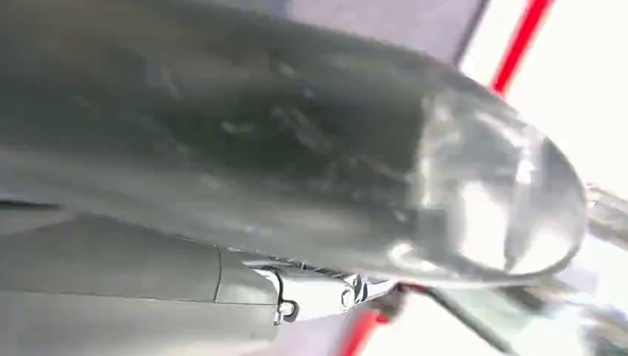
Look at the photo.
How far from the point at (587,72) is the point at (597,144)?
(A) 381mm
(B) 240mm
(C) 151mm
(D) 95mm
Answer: (A) 381mm
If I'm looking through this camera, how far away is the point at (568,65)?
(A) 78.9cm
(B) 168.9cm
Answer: (B) 168.9cm
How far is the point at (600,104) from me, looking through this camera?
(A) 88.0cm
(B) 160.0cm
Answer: (B) 160.0cm
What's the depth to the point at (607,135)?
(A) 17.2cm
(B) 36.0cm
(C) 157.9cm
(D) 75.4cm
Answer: (C) 157.9cm
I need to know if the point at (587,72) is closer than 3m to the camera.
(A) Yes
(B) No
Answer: (A) Yes
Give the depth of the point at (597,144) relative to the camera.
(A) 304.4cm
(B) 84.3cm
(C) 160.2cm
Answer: (C) 160.2cm
